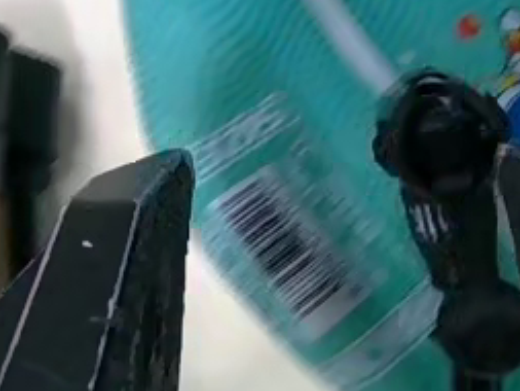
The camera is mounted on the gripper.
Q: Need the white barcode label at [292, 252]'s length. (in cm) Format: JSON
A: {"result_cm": 3.1}
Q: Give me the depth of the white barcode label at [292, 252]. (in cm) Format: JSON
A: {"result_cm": 15.2}
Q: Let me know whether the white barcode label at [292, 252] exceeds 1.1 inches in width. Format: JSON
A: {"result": false}
